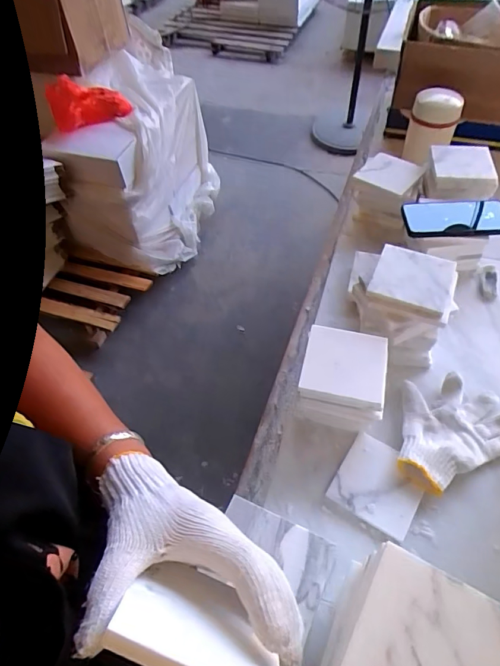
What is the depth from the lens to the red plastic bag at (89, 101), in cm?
156.1
